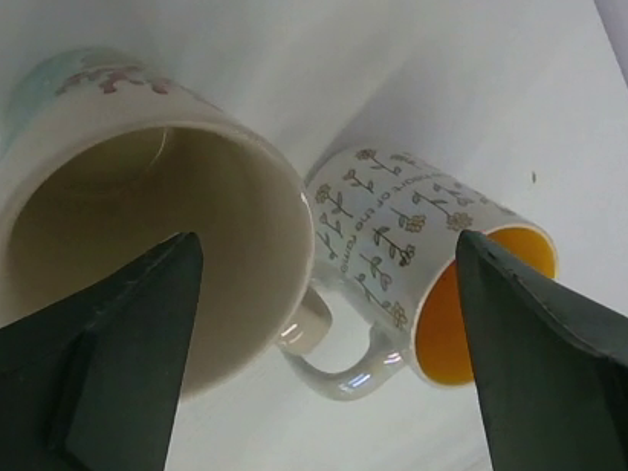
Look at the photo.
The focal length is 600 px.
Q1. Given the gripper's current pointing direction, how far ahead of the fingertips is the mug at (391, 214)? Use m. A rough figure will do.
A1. About 0.08 m

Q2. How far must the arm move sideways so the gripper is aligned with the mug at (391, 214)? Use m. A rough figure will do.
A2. Right 0.03 m

